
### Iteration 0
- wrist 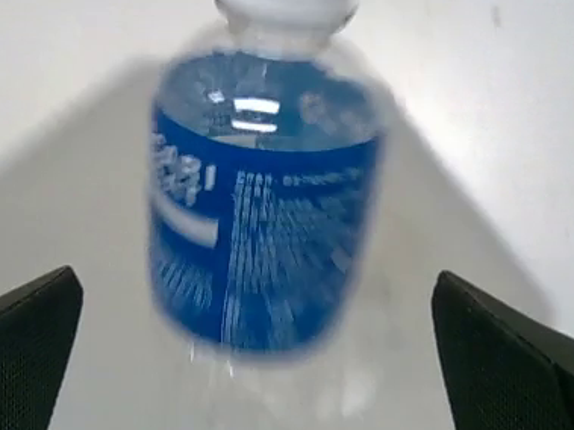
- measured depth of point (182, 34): 515 mm

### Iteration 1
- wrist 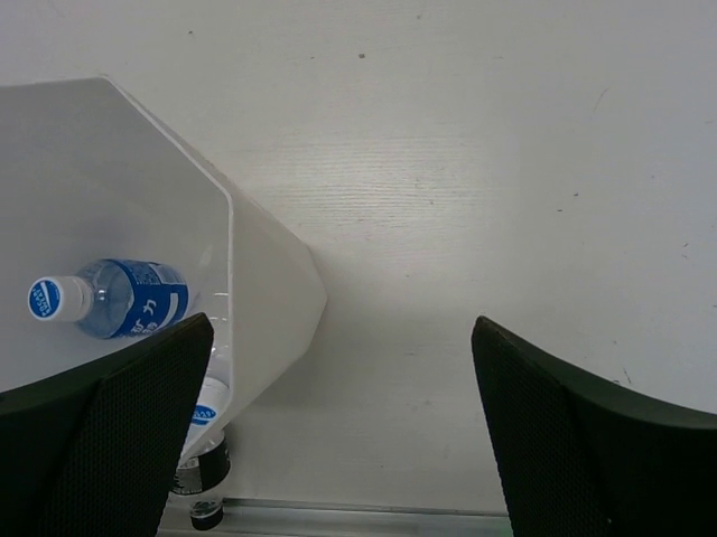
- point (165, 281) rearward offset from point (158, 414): 246 mm
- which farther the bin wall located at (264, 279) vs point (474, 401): point (474, 401)
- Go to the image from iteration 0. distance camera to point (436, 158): 472 mm
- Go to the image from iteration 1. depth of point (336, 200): 470 mm
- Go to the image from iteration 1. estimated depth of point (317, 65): 480 mm
